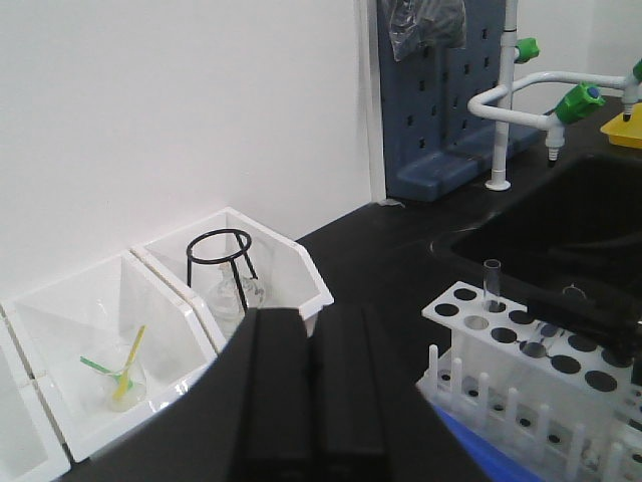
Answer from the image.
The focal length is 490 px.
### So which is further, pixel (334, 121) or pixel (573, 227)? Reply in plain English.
Comparing how far pixel (334, 121) and pixel (573, 227) are from the camera, the farther is pixel (573, 227).

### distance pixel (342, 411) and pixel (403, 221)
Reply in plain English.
The estimated distance from pixel (403, 221) to pixel (342, 411) is 0.806 m.

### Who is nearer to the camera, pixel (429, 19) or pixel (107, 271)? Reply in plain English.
Weighing pixel (429, 19) against pixel (107, 271) for camera distance, the nearer is pixel (107, 271).

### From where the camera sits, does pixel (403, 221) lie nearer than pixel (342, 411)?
No

